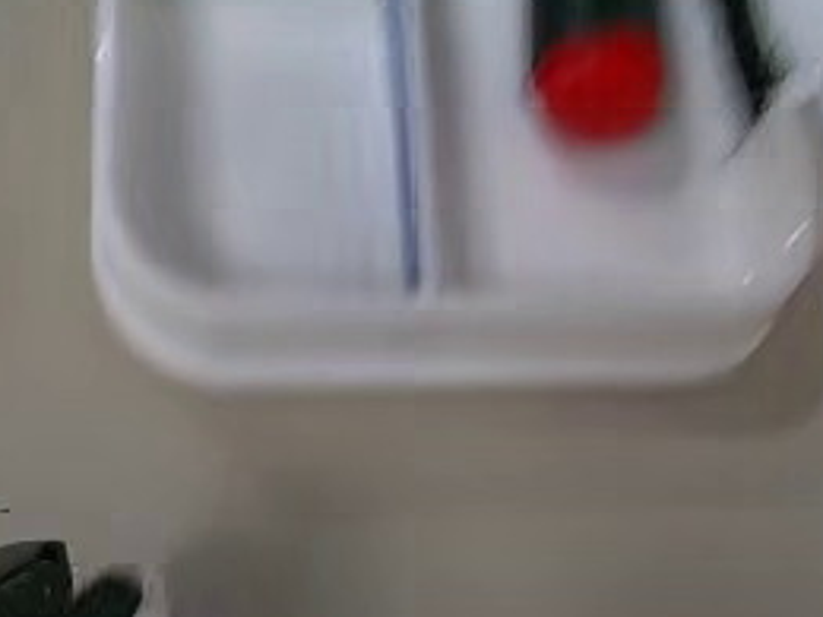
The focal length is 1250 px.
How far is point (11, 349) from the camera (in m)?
0.13
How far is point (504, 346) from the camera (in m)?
0.12
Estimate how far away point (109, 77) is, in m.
0.13
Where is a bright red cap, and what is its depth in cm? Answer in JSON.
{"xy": [599, 83], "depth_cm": 13.6}
